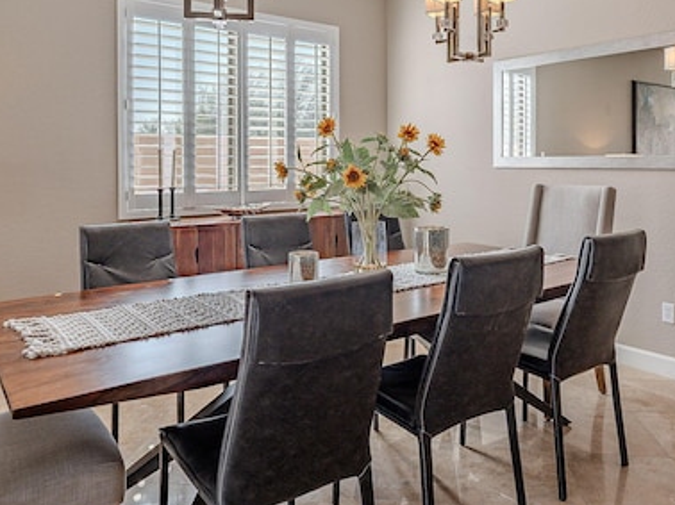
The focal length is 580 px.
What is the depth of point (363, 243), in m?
2.47
